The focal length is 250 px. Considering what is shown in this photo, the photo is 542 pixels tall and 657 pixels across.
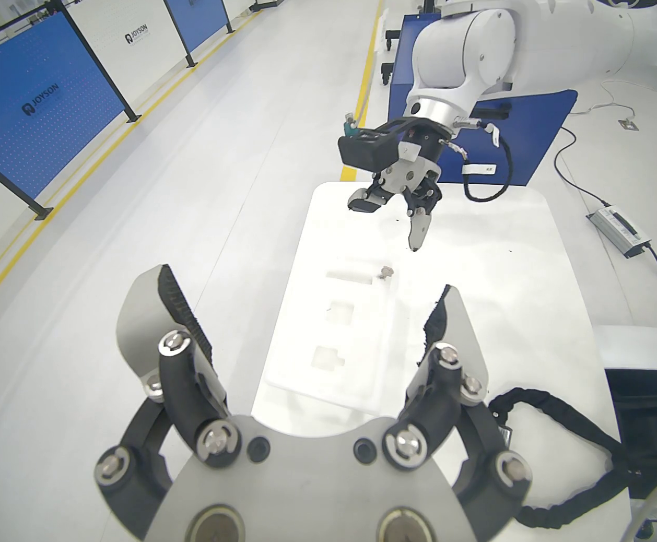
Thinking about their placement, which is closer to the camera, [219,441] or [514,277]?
[219,441]

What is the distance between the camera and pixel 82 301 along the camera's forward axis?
1334 mm

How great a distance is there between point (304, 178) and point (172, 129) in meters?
1.717

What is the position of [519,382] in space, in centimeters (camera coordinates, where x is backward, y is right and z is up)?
(-42.0, 32.4, -18.8)

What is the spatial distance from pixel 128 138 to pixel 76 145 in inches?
18.79

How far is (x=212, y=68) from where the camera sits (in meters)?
3.126

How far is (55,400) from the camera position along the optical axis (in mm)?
1032

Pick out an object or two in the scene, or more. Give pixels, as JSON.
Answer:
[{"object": "blue cabinet", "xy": [482, 137]}]

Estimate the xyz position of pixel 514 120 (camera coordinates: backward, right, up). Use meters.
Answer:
(-0.584, 0.438, 0.353)

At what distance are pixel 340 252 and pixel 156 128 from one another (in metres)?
2.913

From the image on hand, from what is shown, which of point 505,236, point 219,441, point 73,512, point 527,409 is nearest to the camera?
point 219,441

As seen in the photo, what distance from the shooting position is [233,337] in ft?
3.757

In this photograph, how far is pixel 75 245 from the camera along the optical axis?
5.271ft

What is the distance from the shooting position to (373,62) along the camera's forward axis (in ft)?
8.377

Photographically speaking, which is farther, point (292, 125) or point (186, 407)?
point (292, 125)

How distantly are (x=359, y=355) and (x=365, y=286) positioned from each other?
140 millimetres

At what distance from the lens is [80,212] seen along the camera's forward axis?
180.7 cm

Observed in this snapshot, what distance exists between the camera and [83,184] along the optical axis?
2039 mm
